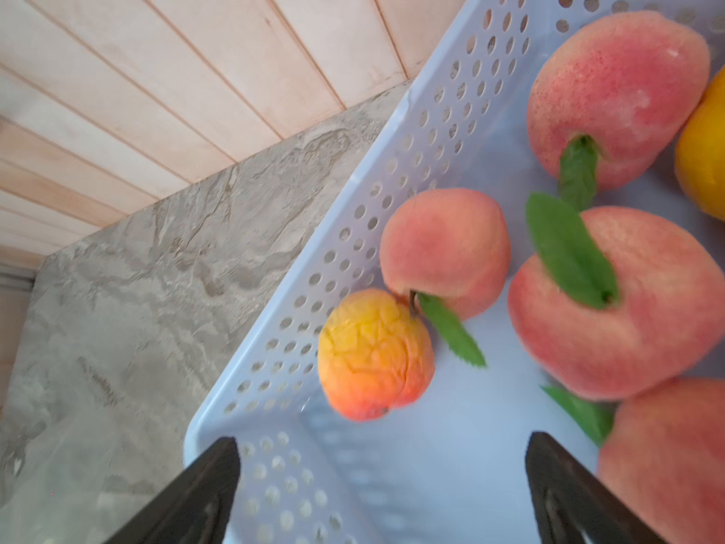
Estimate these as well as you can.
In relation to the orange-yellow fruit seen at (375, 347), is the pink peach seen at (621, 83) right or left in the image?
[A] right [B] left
[A]
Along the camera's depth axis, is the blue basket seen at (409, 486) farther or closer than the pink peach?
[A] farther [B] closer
[A]
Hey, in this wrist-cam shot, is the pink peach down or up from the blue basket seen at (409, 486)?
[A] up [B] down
[A]
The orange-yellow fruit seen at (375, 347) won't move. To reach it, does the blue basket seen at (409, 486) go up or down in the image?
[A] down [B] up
[B]
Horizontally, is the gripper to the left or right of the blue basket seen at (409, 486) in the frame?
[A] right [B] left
[B]
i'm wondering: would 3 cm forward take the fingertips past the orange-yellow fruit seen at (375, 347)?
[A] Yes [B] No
[B]
